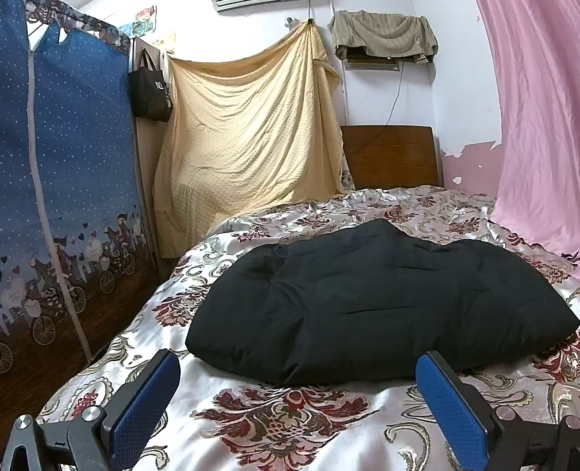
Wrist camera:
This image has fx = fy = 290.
Query: Estimate how far from the lens the yellow blanket at (252,135) is. Write 'absent' for anything that's not in the picture.
Result: 166 cm.
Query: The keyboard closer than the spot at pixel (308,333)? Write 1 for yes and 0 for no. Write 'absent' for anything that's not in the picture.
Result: absent
Query: Give an estimate of the distance between the spot at pixel (380,196) and the spot at pixel (292,147).
Result: 59 cm.
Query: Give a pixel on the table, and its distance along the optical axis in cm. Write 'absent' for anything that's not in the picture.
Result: absent
Query: Which of the spot at pixel (484,203) and the wooden headboard is the camera farther from? Write 'absent' for anything that's not in the picture.
Result: The wooden headboard.
Query: Can you tell how far the spot at pixel (261,277) is from the camera?
Result: 39 cm.
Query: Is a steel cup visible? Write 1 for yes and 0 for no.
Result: 0
